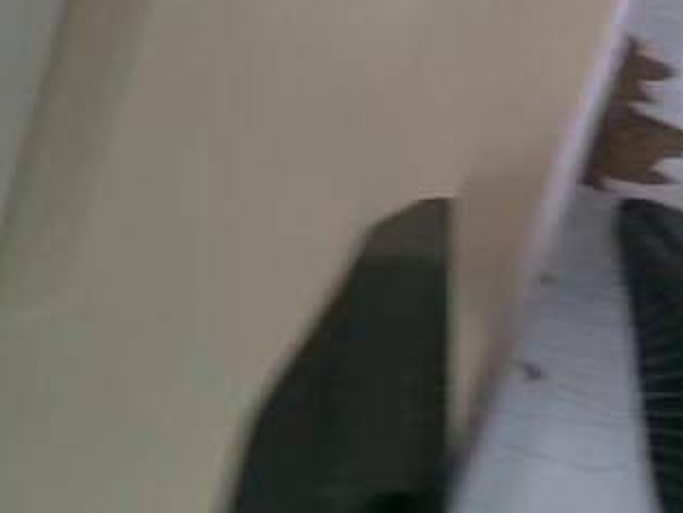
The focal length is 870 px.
Q1. From the camera, how far is the surface at (504, 20)? No need to be exact.
A1. 4 in

Q2. please estimate depth for the surface at (614, 294)
No need to be exact.
A2. 4 in

Q3. Depth to the surface at (368, 88), please. No need to be exact.
A3. 4 in

Q4. How far apart are the surface at (458, 226) and the surface at (618, 139) in real space, point to point? No need to be exact.
A4. 1 in

